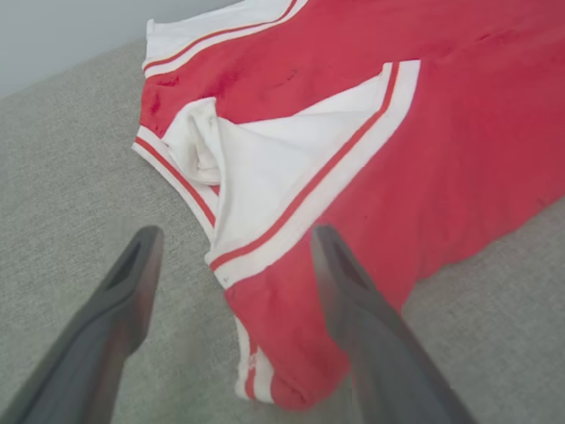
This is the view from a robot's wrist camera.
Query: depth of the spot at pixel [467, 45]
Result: 22.9cm
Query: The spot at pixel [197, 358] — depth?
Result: 14.3cm
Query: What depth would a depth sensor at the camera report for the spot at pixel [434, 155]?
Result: 16.4cm
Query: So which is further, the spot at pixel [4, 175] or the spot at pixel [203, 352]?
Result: The spot at pixel [4, 175]
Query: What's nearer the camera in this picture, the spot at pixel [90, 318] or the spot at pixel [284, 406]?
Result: The spot at pixel [90, 318]
